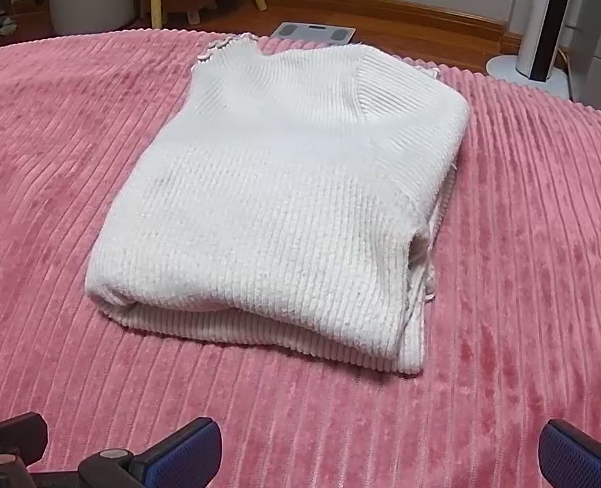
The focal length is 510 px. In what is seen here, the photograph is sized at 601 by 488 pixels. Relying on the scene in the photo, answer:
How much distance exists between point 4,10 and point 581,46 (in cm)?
254.7

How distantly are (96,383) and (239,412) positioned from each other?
0.091m

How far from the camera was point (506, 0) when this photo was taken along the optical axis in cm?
145.6

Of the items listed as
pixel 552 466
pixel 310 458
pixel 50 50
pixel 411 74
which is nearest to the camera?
pixel 552 466

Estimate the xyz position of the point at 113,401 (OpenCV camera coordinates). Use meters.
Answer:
(-0.105, 0.082, 0.260)

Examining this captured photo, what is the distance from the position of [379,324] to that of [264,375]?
0.071 metres

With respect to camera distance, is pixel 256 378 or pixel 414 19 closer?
pixel 256 378

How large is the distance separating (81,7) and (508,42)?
4.751 feet

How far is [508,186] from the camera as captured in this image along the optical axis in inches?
13.65

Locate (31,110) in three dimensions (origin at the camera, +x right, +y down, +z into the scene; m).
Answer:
(-0.284, -0.145, 0.473)

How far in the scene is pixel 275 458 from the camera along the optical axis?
22.3cm

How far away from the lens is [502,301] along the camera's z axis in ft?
0.903

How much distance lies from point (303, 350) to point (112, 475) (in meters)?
0.172

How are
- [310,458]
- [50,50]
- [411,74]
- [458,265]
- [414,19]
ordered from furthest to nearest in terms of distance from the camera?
[414,19], [50,50], [411,74], [458,265], [310,458]

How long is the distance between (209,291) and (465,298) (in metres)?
0.141

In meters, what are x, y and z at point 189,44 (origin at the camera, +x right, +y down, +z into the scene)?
(-0.128, -0.222, 0.534)

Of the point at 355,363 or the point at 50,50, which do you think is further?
the point at 50,50

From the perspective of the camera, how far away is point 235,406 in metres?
0.245

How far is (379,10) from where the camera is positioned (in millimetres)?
1621

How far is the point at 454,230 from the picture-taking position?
31.2cm

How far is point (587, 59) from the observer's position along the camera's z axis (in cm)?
112.6

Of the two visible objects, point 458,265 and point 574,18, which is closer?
point 458,265

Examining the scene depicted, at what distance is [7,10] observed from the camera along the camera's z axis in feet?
6.915
